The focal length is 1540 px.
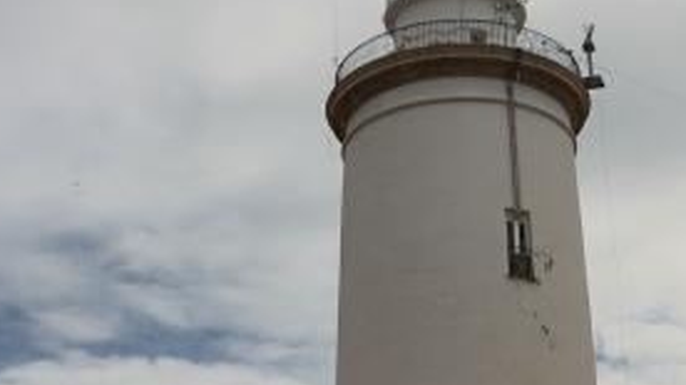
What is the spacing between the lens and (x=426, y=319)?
29565 mm

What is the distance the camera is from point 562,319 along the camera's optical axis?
3016 cm

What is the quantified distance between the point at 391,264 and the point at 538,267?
9.54ft

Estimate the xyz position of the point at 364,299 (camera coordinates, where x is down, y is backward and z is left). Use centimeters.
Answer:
(214, -3080, -43)

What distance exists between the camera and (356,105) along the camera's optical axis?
33.0 meters

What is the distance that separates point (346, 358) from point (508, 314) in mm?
3537

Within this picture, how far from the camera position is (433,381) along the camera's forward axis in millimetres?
28949

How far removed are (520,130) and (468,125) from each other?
114cm

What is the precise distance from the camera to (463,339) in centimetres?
2918

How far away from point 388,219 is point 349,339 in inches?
99.7

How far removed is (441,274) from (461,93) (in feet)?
13.2

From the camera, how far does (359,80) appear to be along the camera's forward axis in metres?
32.5

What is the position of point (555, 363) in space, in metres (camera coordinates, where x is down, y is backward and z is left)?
(3.31, -29.50, -4.10)

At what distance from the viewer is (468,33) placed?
32.9 metres

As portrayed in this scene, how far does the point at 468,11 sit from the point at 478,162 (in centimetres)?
426

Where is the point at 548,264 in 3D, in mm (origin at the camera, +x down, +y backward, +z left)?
(1436, -30464, -4087)

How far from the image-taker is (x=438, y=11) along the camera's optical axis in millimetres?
33675

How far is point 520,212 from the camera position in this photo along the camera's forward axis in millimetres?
30657
